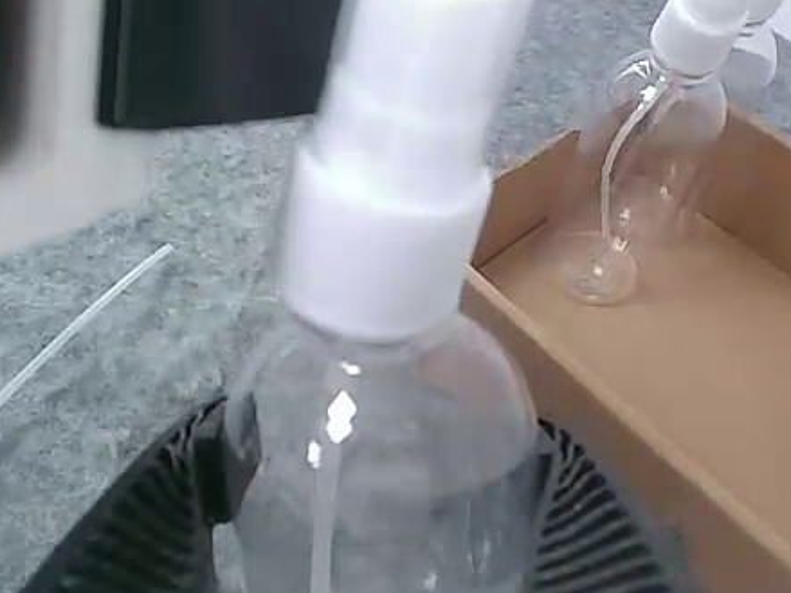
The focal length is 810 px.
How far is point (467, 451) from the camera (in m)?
0.106
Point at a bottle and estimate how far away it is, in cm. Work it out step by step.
Position in the image: (642, 152)
Opposite edges: (607, 84), (719, 134)
Size in pixels = sqrt((719 - 607)**2 + (134 - 84)**2) = 123 px
True size ~ 4.5 cm
Depth = focal length * true size / size in pixels = 810 * 4.5 / 123 = 29.6 cm
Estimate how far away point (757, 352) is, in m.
0.308
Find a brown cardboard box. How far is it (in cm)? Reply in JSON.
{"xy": [779, 392], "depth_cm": 29.9}
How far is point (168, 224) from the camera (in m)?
0.308
